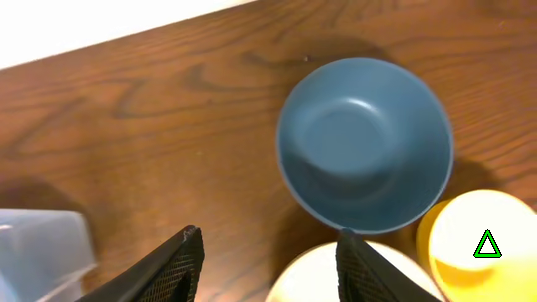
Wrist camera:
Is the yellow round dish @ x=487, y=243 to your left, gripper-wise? No
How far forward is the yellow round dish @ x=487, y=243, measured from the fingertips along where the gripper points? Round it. 16 centimeters
